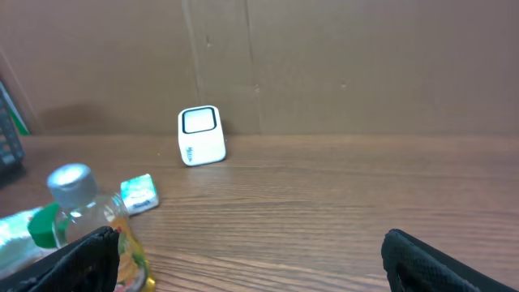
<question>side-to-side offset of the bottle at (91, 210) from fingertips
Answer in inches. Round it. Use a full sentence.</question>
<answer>For the fingers to line up with the bottle at (91, 210), the hand should shift 6in left.</answer>
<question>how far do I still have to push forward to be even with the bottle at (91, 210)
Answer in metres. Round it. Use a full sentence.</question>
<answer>Looking down the gripper's axis, the fingertips are behind the bottle at (91, 210) by 0.11m.</answer>
